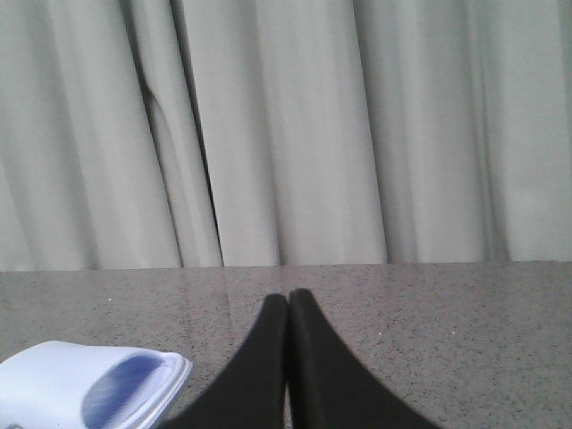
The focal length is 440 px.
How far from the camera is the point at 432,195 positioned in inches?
24.17

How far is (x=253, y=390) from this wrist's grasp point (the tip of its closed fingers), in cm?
4.7

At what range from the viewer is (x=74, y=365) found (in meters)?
0.291

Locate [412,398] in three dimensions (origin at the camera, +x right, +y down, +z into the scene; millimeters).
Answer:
(100, 156, 357)

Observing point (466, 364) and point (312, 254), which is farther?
point (312, 254)

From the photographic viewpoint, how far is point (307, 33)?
61.7 centimetres

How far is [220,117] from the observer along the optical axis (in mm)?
649

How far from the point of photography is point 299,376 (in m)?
0.083

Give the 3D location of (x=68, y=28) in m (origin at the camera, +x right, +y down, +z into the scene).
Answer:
(-0.351, -0.281, 0.701)

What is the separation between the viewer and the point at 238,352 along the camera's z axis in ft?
0.277

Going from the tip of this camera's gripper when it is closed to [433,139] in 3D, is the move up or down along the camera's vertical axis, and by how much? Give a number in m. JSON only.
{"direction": "up", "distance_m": 0.121}

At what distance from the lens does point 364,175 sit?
628 mm

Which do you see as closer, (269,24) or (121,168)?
(269,24)

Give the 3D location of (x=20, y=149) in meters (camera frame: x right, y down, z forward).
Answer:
(-0.447, -0.092, 0.733)

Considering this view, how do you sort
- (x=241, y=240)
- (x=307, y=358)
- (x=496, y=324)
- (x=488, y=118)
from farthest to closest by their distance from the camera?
(x=241, y=240) → (x=488, y=118) → (x=496, y=324) → (x=307, y=358)

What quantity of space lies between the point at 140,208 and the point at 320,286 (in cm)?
33.3

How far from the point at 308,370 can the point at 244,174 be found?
1.953 ft

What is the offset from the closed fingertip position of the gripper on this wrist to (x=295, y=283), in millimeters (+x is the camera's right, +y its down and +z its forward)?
(8, 78, 494)

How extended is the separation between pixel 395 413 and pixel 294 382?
3.1 cm

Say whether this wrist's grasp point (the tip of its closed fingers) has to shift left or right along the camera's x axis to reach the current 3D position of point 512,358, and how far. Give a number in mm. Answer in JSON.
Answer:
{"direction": "right", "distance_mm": 198}

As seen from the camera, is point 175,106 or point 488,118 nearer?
point 488,118

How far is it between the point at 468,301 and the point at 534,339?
0.092 m

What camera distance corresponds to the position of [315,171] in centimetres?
66.3

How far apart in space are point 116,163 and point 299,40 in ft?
1.160

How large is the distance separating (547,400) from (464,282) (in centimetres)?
22.6

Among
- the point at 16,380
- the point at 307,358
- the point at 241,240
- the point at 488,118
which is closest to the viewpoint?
the point at 307,358

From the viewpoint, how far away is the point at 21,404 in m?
0.274
